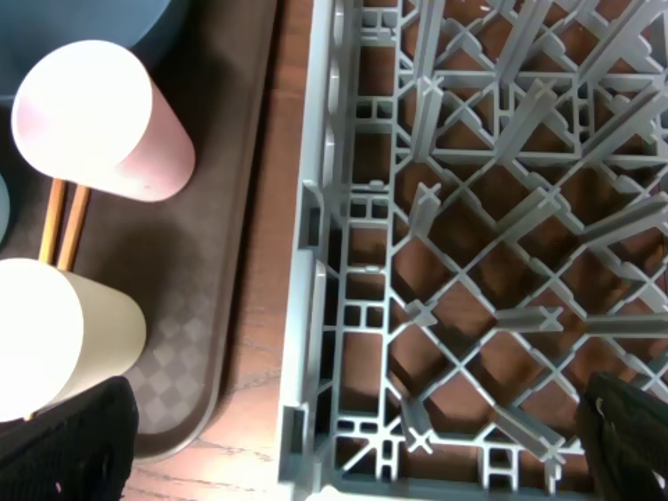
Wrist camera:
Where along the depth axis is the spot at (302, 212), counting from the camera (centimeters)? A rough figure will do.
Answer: 20
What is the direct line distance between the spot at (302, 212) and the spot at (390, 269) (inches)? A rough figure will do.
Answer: 4
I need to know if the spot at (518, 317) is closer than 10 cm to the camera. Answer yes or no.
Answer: No.
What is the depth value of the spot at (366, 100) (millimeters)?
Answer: 299
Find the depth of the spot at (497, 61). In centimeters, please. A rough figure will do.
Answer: 28
